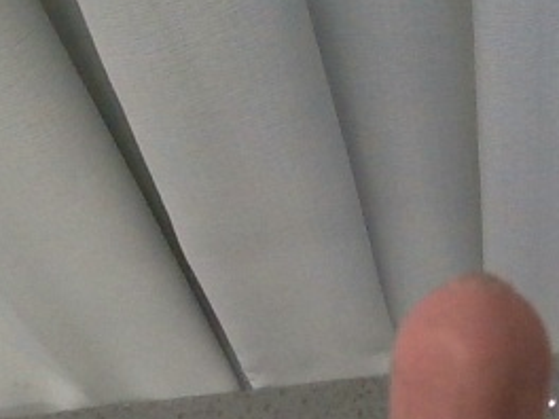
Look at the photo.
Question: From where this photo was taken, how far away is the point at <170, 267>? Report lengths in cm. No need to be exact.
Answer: 38

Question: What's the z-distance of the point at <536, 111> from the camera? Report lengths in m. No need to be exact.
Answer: 0.30

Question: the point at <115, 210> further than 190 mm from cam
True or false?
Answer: true

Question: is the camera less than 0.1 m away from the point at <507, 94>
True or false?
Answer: false

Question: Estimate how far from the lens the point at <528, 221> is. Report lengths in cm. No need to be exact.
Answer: 34

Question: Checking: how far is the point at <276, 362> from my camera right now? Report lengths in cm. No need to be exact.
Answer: 42

